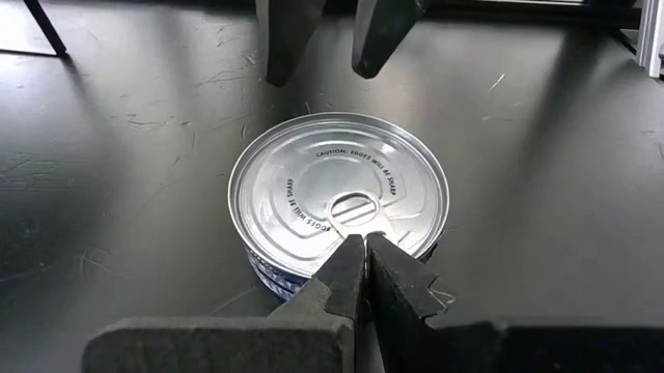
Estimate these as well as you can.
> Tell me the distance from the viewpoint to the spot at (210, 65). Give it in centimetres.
about 26.1cm
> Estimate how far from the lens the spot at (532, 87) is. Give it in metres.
about 0.239m
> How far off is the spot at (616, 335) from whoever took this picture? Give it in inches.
about 1.4in
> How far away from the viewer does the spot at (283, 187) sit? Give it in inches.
about 4.9in
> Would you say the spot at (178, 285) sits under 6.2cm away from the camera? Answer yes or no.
no
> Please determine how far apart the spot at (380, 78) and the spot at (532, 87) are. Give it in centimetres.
about 10.9cm
